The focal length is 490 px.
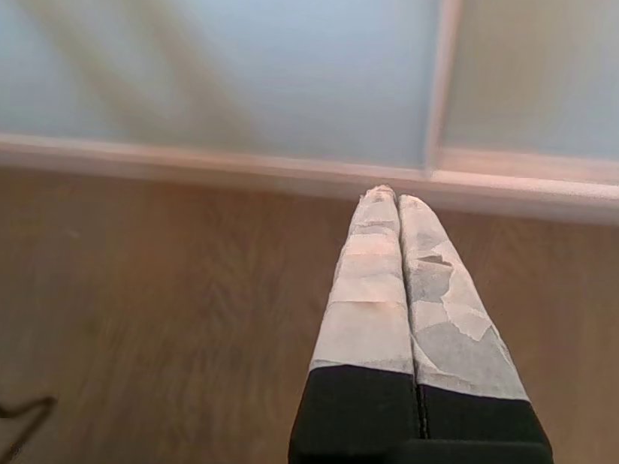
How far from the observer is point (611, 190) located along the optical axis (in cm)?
62.2

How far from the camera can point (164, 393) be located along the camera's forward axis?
2.312 ft

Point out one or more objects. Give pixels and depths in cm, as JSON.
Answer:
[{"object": "sliding wardrobe door", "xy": [225, 52], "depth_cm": 52.3}]

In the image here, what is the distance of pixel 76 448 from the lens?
0.692 m

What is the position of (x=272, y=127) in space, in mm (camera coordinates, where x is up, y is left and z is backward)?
(138, 48, -644)

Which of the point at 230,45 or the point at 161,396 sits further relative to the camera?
the point at 161,396

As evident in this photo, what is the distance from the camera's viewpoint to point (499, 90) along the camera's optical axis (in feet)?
1.610

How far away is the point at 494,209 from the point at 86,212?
66.2cm

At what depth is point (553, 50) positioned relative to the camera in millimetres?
426

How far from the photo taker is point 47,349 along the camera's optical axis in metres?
0.752

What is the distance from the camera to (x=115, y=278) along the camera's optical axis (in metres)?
0.781

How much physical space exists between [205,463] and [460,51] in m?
0.598

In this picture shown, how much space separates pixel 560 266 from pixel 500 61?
14.70 inches

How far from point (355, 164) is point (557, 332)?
376mm

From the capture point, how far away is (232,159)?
746 millimetres

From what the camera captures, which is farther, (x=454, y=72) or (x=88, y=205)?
(x=88, y=205)

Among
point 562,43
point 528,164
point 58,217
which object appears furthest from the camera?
point 58,217

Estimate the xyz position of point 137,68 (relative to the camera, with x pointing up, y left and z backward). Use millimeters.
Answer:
(190, 198, -580)
